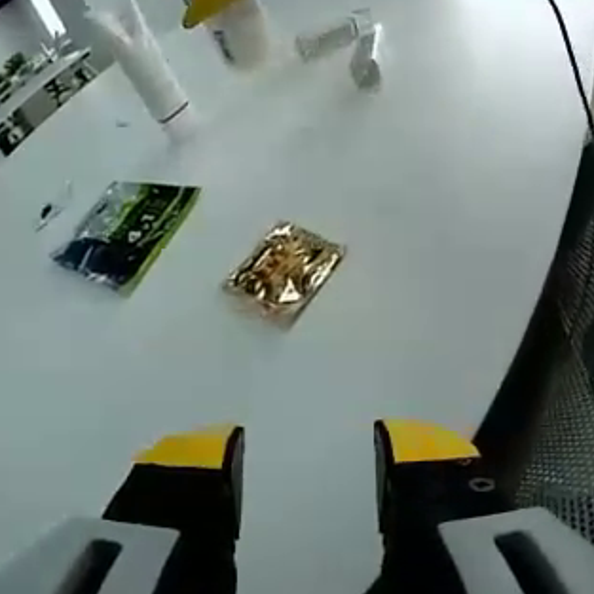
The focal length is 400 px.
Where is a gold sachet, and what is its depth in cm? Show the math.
Position in the image: (285, 270)
Edge pixels: (257, 304), (316, 234)
Size in pixels = √((316 − 257)² + (304 − 234)²) = 92 px
Real size ≈ 5.9 cm
Depth = focal length × real size / size in pixels = 400 × 5.9 / 92 = 25.7 cm
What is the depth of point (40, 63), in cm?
367.3
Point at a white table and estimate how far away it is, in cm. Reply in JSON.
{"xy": [435, 198], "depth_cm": 25.0}
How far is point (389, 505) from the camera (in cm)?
7.6
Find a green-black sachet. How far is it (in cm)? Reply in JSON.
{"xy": [126, 234], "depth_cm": 34.2}
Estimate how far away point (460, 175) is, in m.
0.256
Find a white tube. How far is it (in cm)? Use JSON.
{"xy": [147, 59], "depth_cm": 36.7}
